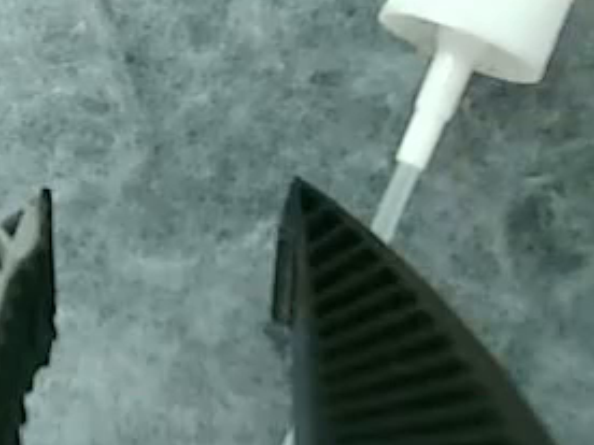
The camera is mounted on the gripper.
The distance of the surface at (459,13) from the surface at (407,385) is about 2 inches.
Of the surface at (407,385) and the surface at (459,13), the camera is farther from the surface at (459,13).
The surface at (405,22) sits 5 inches from the camera.
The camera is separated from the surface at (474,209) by 6 inches.
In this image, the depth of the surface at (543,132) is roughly 6 inches.
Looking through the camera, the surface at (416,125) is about 5 inches away.
